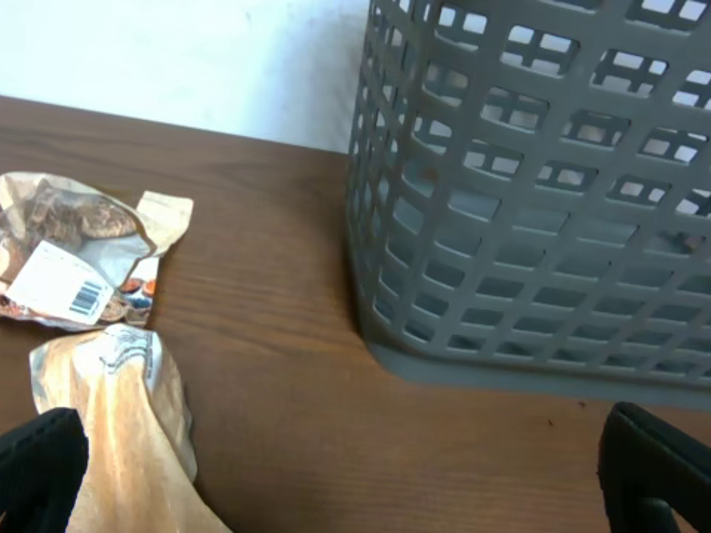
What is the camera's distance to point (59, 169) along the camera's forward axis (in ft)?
1.400

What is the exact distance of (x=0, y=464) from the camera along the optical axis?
2.75 inches

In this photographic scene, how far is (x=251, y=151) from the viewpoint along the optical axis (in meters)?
0.557

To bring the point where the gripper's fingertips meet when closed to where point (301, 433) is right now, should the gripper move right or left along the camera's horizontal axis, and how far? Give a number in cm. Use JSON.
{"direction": "left", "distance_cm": 2.2}

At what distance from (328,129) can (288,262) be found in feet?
0.854

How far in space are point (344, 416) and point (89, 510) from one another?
0.147 m

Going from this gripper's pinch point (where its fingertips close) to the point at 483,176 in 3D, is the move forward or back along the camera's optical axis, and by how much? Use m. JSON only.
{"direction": "forward", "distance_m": 0.123}

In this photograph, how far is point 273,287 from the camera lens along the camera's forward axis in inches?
14.50

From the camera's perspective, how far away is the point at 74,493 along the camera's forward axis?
0.090 meters

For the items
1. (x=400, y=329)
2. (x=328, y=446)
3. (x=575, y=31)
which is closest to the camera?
(x=575, y=31)

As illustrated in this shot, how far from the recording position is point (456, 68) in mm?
201

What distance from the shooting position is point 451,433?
30.0 centimetres

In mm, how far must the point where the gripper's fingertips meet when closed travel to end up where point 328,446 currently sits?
187

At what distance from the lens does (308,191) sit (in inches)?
20.16

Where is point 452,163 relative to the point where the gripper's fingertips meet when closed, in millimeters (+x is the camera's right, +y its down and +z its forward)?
(52, -80, 125)

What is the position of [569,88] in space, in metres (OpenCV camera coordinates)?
(0.080, -0.067, 0.187)

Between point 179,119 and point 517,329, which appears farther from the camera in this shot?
point 179,119

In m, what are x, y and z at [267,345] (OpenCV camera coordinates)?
(-0.060, 0.053, 0.318)

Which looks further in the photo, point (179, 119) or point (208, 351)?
point (179, 119)

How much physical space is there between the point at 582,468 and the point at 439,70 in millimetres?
181

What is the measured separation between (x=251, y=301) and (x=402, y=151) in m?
0.168

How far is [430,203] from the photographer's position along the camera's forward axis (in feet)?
0.776

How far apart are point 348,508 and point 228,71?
1.577ft

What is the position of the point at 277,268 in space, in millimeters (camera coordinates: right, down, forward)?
(-64, 2, 389)

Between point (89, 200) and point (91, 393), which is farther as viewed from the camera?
point (89, 200)

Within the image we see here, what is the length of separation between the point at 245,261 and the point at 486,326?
0.652 feet

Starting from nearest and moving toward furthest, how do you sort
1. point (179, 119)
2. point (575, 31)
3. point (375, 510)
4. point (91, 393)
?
point (575, 31), point (91, 393), point (375, 510), point (179, 119)
